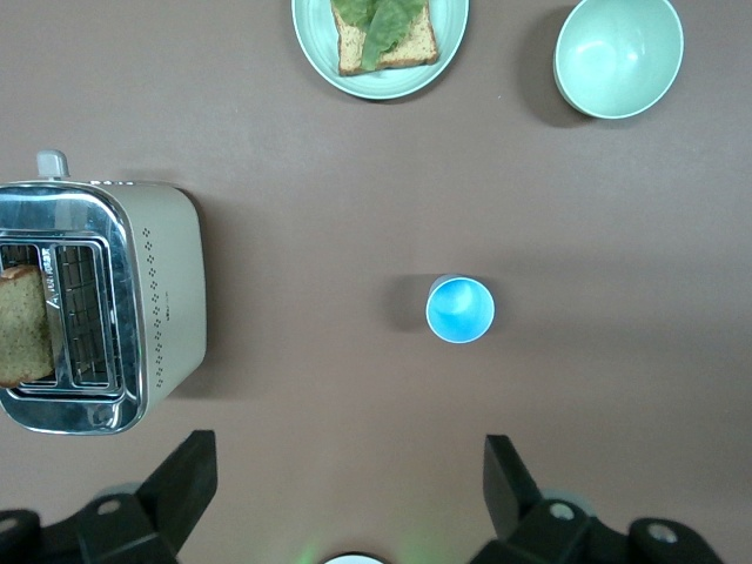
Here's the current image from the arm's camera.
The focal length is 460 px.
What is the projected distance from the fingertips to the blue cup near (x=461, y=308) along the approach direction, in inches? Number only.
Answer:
17.0
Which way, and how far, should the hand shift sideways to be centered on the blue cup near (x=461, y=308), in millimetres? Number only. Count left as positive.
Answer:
-116
